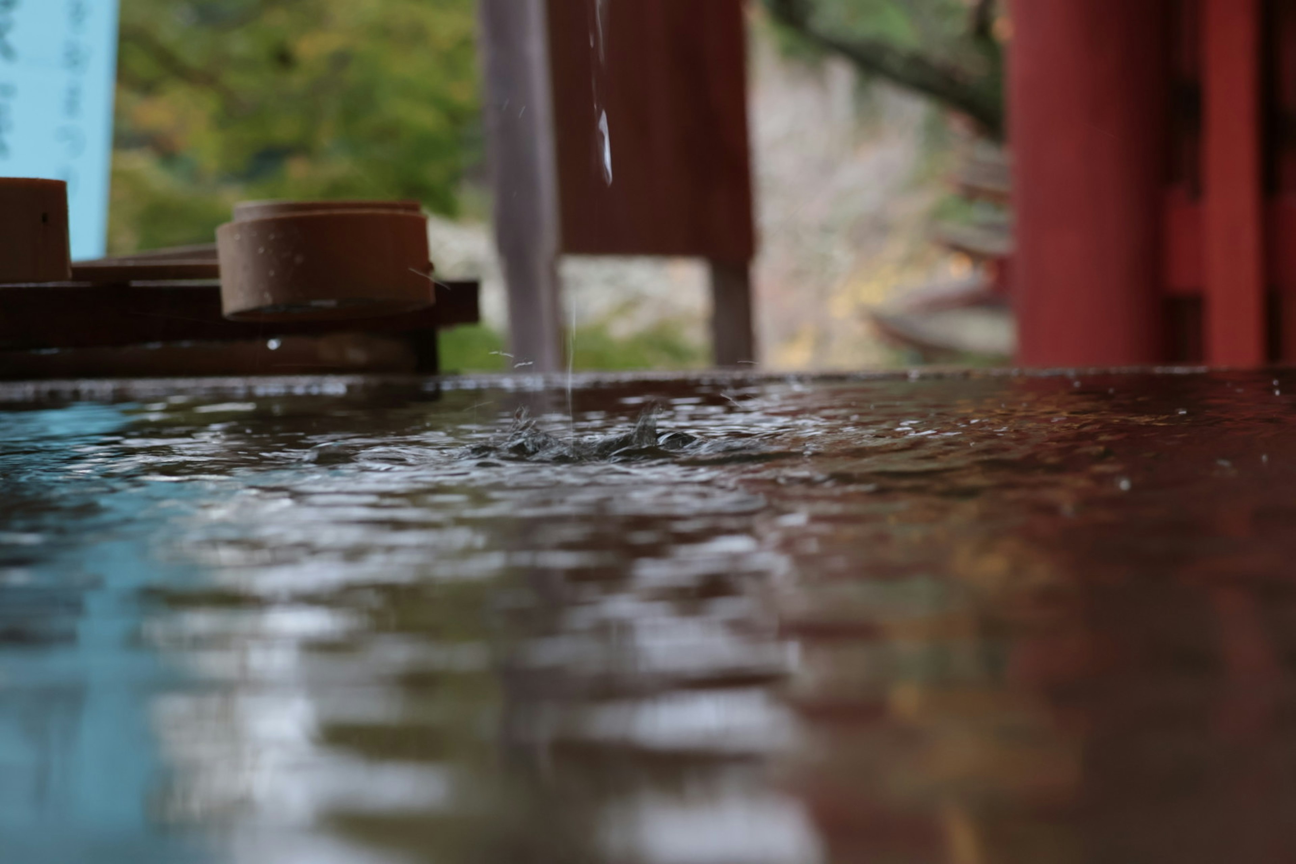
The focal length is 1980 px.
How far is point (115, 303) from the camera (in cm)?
84.4
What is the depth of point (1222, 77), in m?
1.134
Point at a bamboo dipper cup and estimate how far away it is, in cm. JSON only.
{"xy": [323, 261], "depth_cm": 76.8}
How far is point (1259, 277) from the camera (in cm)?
112.1
